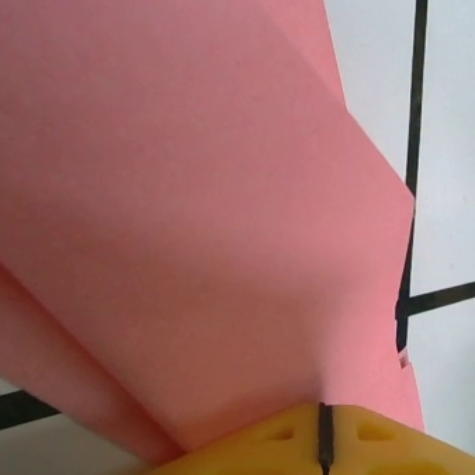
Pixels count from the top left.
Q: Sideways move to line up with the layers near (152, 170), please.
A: left 22 mm
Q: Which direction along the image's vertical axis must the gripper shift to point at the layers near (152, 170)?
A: up
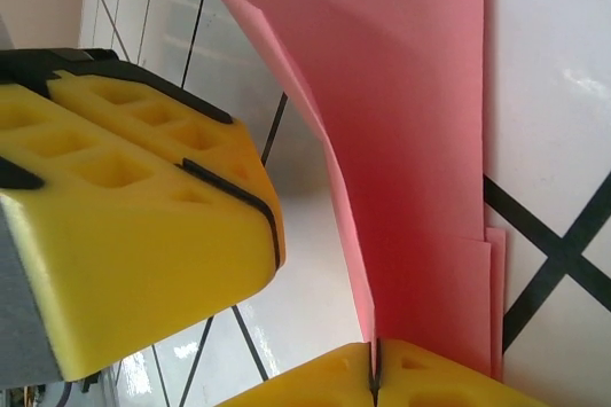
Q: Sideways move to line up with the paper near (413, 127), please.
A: right 7 mm
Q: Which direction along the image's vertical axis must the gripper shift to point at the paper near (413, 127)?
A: up
